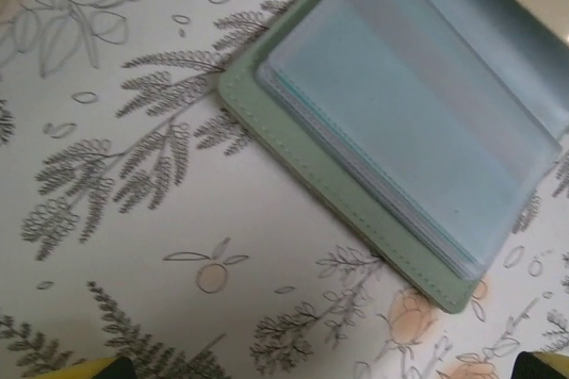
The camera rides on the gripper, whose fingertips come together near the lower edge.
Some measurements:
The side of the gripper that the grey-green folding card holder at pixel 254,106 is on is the left.
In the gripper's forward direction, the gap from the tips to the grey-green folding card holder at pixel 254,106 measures 1.9 in.
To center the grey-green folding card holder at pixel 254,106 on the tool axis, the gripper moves 0.8 in left and 2.0 in up.
